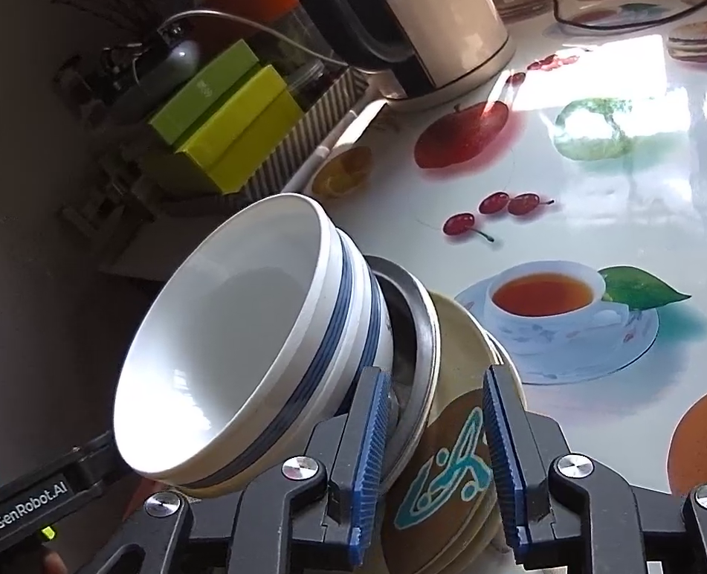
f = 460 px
> What's the depth of the tilted yellow bowl at (453,468) in this frame? Measure in inches.
5.8 inches
> distance from camera to the steel bowl at (420,343)? Measure in inches.
5.9 inches
> Quick check: how far is the tilted yellow bowl at (453,468) from the fruit-print table at (690,172)? Measure in inches.
7.5 inches
